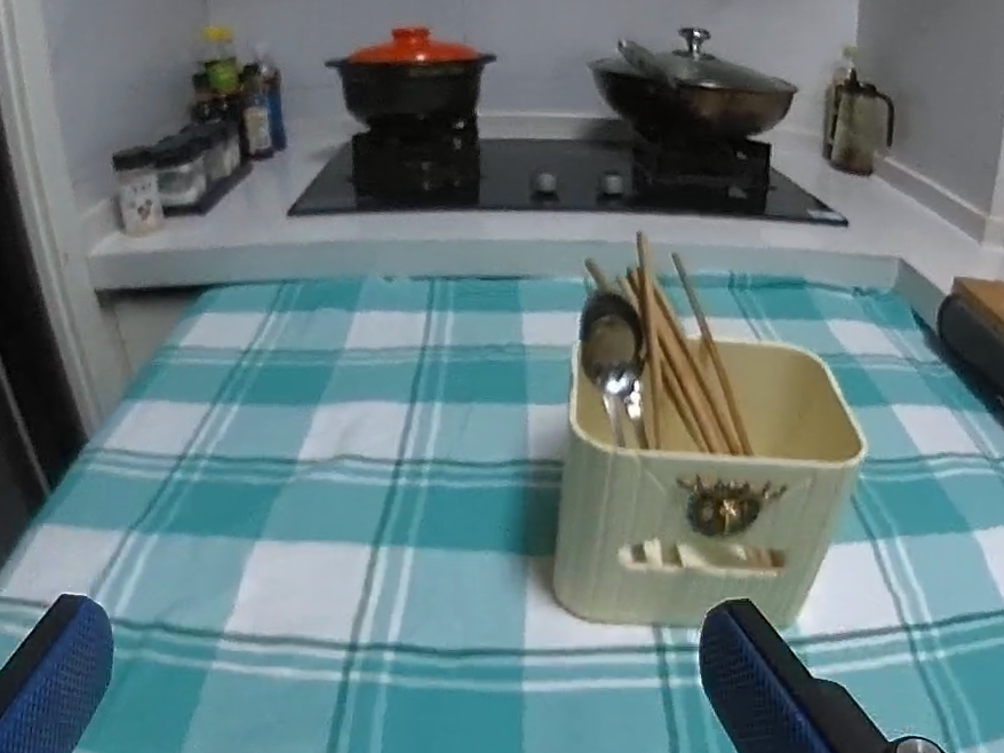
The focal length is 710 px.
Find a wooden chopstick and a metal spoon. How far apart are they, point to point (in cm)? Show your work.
Wooden chopstick: pixel (740, 432), depth ≈ 39.3 cm
Metal spoon: pixel (607, 323), depth ≈ 39.8 cm
Difference across the image ≈ 10.6 cm
Depth difference = 39.8 − 39.3 = 0.5 cm
Straight-line distance = √(difference across the image² + depth difference²) = √(10.6² + 0.5²) = 10.6 cm
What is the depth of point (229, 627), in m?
0.398
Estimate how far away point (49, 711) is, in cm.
8.6
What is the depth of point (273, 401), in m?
0.610
